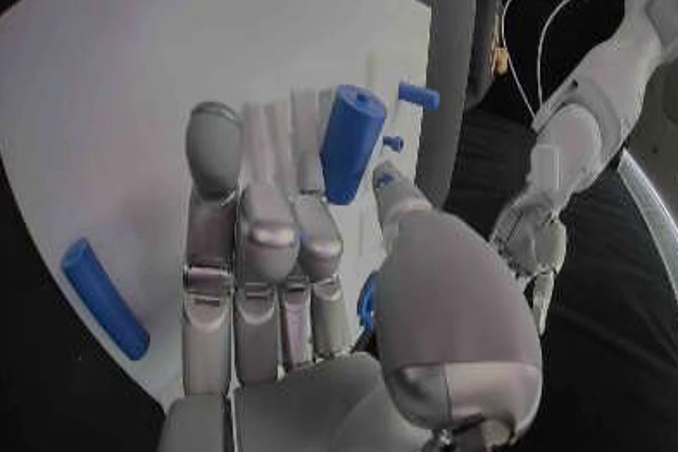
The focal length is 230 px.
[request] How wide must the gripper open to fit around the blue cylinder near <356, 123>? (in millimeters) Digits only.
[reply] 30
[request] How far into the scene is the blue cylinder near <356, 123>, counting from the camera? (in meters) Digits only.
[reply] 0.131
